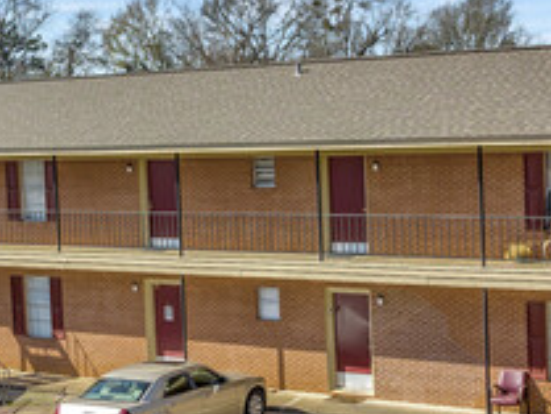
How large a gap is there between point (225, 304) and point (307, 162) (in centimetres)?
364

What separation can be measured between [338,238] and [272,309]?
7.21 ft

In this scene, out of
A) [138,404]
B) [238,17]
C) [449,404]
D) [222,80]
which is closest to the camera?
[138,404]

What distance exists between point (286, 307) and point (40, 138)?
6.61m

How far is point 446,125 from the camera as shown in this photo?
1886cm

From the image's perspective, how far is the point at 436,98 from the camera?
20.4 meters

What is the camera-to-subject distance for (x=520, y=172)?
19.3m

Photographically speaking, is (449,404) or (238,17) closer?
(449,404)

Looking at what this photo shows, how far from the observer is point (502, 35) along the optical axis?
7335 centimetres

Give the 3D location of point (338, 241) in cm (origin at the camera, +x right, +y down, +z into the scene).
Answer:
(127, 68, 2136)

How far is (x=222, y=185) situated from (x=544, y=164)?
6892 mm

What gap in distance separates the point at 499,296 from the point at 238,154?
237 inches

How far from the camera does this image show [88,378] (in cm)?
2447

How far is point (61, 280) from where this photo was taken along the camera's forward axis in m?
24.9

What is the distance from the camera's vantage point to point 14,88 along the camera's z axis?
28.2m

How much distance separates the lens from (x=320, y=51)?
64205 mm

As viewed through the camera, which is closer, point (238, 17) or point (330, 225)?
point (330, 225)

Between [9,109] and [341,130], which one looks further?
[9,109]

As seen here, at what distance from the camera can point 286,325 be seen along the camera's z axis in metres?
22.1

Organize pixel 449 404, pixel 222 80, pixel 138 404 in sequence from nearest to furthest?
pixel 138 404, pixel 449 404, pixel 222 80

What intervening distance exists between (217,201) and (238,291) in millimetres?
1943

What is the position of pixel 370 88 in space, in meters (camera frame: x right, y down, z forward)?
(1.95, -2.43, 21.87)

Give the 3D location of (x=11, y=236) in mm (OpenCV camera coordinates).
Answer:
(-6215, 677, 25455)
